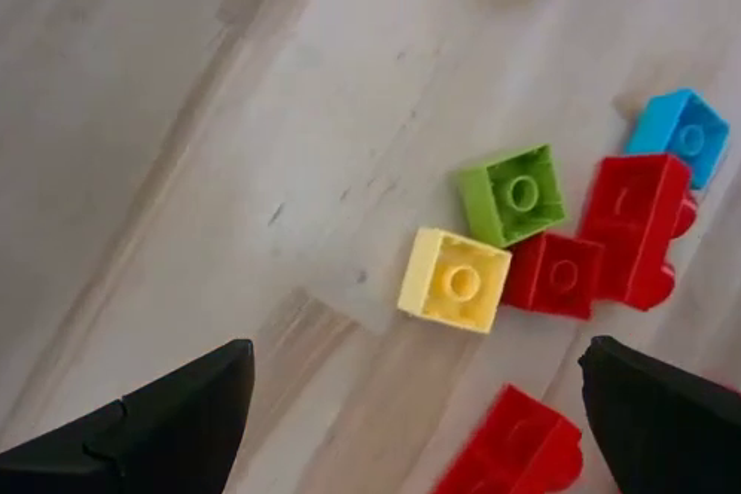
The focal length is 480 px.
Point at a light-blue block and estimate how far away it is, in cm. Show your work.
Pixel: (683, 128)
Endpoints: (642, 113), (721, 154)
Apparent span = √((721 - 642)² + (154 - 113)²) = 89 px
Physical span ≈ 3.8 cm
Distance from the camera = focal length · physical span / apparent span = 480 · 3.8 / 89 = 20.5 cm
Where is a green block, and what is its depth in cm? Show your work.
Pixel: (511, 195)
Endpoints: (467, 212), (557, 186)
Apparent span = √((557 - 467)² + (212 - 186)²) = 94 px
Physical span ≈ 3.6 cm
Distance from the camera = focal length · physical span / apparent span = 480 · 3.6 / 94 = 18.4 cm
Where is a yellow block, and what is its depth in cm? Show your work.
Pixel: (451, 289)
Endpoints: (408, 267), (500, 293)
Apparent span = √((500 - 408)² + (293 - 267)²) = 96 px
Physical span ≈ 3.5 cm
Distance from the camera = focal length · physical span / apparent span = 480 · 3.5 / 96 = 17.5 cm
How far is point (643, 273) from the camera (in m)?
0.195
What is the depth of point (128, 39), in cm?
14.9
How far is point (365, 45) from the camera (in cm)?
17.5
